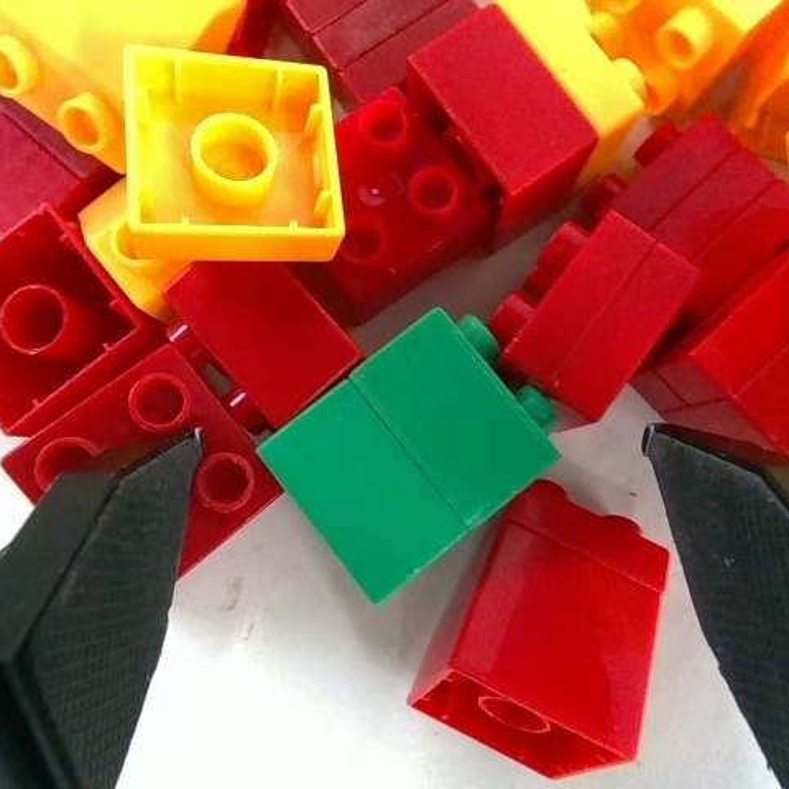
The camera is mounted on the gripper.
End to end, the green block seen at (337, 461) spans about 3 cm.
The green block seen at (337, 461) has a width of 2 cm.
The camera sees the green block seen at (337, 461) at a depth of 10 cm.
